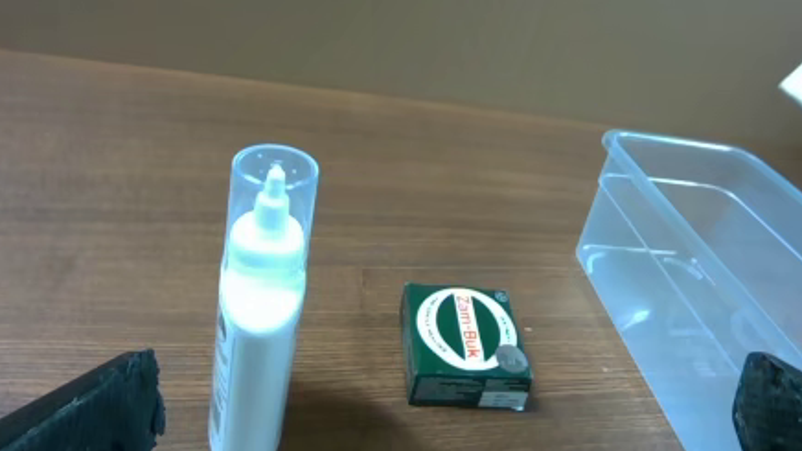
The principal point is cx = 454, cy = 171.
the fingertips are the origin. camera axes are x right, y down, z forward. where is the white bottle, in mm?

(-59, -33, 108)

